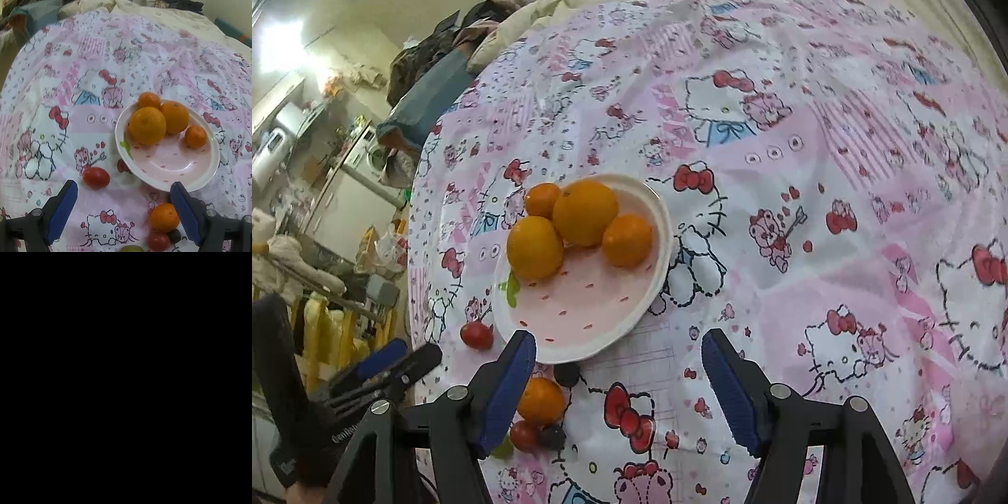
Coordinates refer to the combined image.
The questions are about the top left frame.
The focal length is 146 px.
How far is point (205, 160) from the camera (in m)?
0.238
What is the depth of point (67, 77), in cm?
29.4
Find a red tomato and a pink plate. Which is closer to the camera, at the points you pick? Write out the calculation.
Red tomato: at (96, 178), depth ≈ 19.3 cm
Pink plate: at (179, 167), depth ≈ 23.9 cm
Depths: 19.3 < 23.9
Closer to the camera: red tomato
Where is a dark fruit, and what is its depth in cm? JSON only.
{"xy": [174, 235], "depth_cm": 16.8}
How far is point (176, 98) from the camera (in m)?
0.315
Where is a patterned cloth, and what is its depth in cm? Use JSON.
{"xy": [99, 63], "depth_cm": 34.9}
